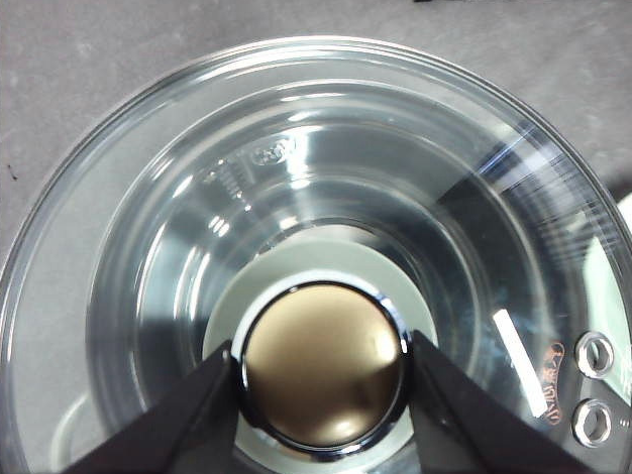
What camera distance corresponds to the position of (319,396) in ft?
0.361

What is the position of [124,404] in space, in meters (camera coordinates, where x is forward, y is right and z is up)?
(0.173, -0.071, -0.062)

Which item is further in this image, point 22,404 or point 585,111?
point 585,111

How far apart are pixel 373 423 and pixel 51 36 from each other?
0.454m

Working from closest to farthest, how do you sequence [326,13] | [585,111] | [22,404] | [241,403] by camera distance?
[241,403] → [22,404] → [585,111] → [326,13]

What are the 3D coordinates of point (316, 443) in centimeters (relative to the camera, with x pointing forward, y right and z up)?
(10.9, 0.0, -4.9)

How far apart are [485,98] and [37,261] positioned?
181 mm

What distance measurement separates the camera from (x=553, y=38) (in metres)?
0.400

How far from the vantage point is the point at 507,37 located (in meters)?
0.403

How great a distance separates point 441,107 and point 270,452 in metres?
0.143

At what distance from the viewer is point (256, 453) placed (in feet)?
0.422

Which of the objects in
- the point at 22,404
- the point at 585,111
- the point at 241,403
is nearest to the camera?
the point at 241,403

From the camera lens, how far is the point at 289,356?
0.367 feet

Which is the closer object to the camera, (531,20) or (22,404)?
(22,404)

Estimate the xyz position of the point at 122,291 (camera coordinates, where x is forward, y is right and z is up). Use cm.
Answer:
(18.9, -7.8, -2.2)

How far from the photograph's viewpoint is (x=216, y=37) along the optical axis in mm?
411

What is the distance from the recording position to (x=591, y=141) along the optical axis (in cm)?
37.9

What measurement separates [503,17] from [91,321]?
1.343 ft

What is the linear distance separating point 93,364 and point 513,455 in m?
0.158

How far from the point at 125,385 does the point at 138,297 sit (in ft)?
0.114

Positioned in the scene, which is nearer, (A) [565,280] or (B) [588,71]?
(A) [565,280]

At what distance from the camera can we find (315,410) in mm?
110

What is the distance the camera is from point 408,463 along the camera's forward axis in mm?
137
